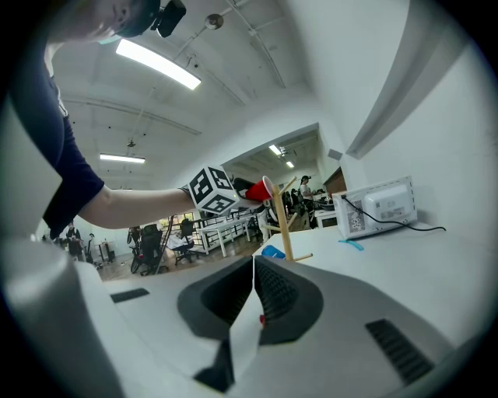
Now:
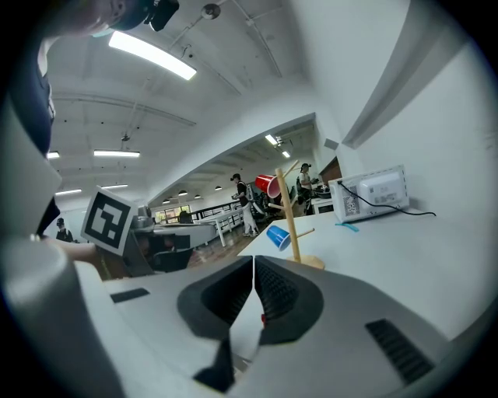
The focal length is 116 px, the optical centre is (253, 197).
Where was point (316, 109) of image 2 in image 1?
[319, 119]
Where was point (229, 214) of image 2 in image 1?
[231, 224]
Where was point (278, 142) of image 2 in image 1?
[282, 152]
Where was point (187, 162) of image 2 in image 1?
[191, 170]
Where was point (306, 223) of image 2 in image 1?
[308, 238]
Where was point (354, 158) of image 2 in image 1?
[359, 170]
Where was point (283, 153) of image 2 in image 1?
[287, 163]
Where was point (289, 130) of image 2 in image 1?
[293, 141]
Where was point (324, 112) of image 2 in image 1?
[327, 122]
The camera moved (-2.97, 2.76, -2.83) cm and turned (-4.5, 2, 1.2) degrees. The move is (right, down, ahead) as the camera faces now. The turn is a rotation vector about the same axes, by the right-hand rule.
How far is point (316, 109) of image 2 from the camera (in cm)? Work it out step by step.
Match in image 1: (319, 119)
Lens distortion: too large to triangulate
Depth ~ 148.4 cm
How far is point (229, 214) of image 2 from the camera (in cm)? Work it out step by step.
Match in image 1: (231, 224)
Lens distortion: small
With the camera's turn undone = (231, 224) rotated by (4.5, -2, -1.2) degrees = (228, 215)
Disparity in x = 228 - 229 = -1 px, too small to triangulate
Depth ~ 318.7 cm
